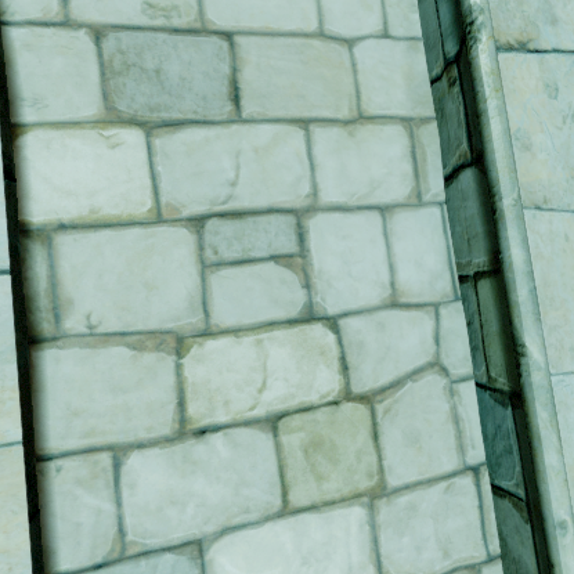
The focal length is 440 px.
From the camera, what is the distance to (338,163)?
1589 mm

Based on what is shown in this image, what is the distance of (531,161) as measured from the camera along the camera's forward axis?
4.41 feet

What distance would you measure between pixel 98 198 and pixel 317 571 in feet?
4.57

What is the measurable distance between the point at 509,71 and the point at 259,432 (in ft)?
4.74

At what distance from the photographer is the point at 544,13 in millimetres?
1393

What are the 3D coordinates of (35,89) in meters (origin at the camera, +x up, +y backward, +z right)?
(0.62, -1.46, -0.77)

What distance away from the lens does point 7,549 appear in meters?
1.30

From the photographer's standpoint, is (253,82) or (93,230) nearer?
(93,230)

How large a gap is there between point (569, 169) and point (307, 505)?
142 cm

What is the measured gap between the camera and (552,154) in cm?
136

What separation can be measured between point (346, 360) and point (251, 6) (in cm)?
132

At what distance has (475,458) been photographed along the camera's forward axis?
1595 millimetres

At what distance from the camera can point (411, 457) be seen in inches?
61.3

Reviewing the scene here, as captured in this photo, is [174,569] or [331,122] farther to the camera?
[331,122]

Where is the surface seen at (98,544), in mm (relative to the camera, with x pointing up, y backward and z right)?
(-746, -1404, -535)

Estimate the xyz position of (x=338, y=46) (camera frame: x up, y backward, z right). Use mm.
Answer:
(919, -1634, 201)

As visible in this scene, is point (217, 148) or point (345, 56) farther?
point (345, 56)

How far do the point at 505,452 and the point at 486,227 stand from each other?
0.78 metres

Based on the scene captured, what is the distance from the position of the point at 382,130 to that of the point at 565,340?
0.97m

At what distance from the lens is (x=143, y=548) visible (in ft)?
4.65

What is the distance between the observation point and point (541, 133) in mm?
1358
